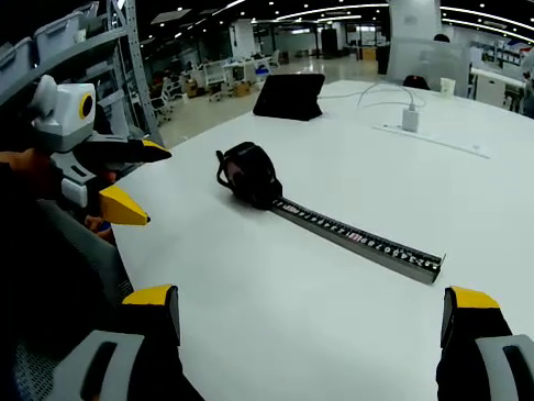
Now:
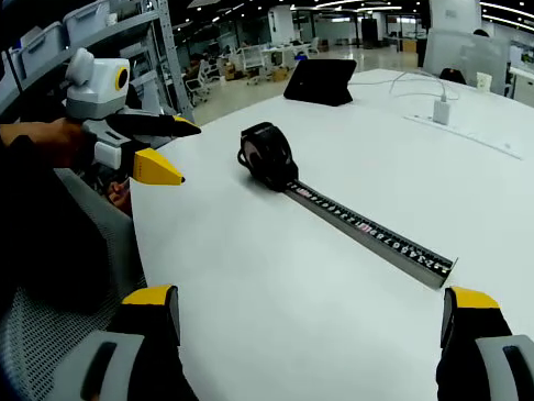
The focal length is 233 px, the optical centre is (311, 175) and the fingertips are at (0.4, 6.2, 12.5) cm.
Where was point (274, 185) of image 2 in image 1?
[259, 203]
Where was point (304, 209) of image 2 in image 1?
[293, 224]
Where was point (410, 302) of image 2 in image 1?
[404, 301]
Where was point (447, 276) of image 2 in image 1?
[438, 272]
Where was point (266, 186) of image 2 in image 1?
[251, 205]
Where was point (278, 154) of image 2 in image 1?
[263, 173]
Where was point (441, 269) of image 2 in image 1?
[431, 266]
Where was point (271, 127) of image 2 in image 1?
[254, 147]
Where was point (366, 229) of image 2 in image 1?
[357, 238]
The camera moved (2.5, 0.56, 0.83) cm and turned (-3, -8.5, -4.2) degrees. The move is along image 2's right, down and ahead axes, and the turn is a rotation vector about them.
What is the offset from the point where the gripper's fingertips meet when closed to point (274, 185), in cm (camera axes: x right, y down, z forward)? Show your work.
Same point in image 1: (259, 203)
Lens distortion: small
Corrected for the turn = (259, 203) rotated by (3, 8.5, 4.2) degrees = (293, 188)
Shift in x = 293 - 274 = 19 px
Pixels from centre = 293 - 311 = -18 px
Depth = (focal length * move right - pixels from centre * move ahead) / shift = (233 * 2.5 - (-18) * 0.83) / 19 = (582.5 - (-14.94)) / 19 = 597.44 / 19 = 31.4 cm
Right of the camera = (x - centre x) * depth / focal length = (274 - 311) * 31.4 / 233 = -5.0 cm
Down from the camera = (y - centre y) * depth / focal length = (185 - 175) * 31.4 / 233 = 1.3 cm
Offset = (right, down, depth) - fingertips = (-5.0, 1.3, 31.4) - (0.4, 6.2, 12.5) = (-5.4, -4.9, 18.9) cm
Between the fingers? no
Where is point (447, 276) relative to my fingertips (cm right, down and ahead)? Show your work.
Same point in image 1: (438, 272)
Lens distortion: too large to triangulate
Depth ~ 16.9 cm
Right of the camera ~ 12.3 cm
Down from the camera ~ 9.0 cm
Offset = (right, down, depth) - fingertips = (12.3, 9.0, 16.9) - (0.4, 6.2, 12.5) = (11.9, 2.8, 4.4) cm
Between the fingers? no
